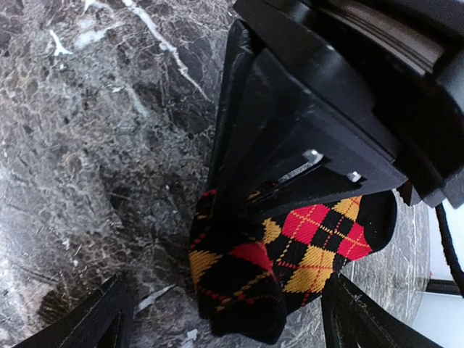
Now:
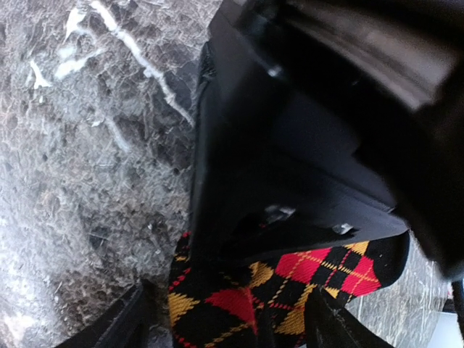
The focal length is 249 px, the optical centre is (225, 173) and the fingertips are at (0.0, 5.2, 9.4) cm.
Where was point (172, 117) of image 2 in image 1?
[186, 87]
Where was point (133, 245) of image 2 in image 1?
[152, 204]
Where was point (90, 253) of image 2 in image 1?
[110, 213]
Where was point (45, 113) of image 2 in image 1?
[66, 78]
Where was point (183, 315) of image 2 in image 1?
[208, 270]
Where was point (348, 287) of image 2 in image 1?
[343, 251]
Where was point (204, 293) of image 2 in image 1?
[226, 247]
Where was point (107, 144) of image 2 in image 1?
[128, 109]
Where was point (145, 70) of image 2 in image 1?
[160, 43]
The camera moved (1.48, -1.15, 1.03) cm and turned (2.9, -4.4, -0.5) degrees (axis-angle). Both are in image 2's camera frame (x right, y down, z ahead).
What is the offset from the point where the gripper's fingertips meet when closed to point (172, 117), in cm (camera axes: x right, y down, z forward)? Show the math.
Match in image 1: (186, 87)
Lens distortion: small
With the camera's turn undone = (186, 87) rotated by (-2.9, 4.4, 0.5) degrees = (207, 101)
Parallax in x = 207 - 172 = 35 px
Pixels from centre = 207 - 225 = -18 px
Depth = (focal length * move right - pixels from centre * move ahead) / parallax = (249 * 1.48 - (-18) * 1.03) / 35 = (368.52 - (-18.54)) / 35 = 387.06 / 35 = 11.1 cm
Right of the camera ~ -2.5 cm
Down from the camera ~ -2.6 cm
From the fingertips = (right, down, depth) - fingertips = (-2.5, -2.6, 11.1) - (0.0, 5.2, 9.4) = (-2.5, -7.8, 1.7) cm
Is that point where the fingertips would close? no
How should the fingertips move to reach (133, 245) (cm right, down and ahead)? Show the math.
Match in image 1: (152, 204)
Lens distortion: too large to triangulate
Depth ~ 9.8 cm
Right of the camera ~ -3.9 cm
Down from the camera ~ 3.1 cm
From the fingertips = (right, down, depth) - fingertips = (-3.9, 3.1, 9.8) - (0.0, 5.2, 9.4) = (-3.9, -2.1, 0.4) cm
Is that point where the fingertips would close? maybe
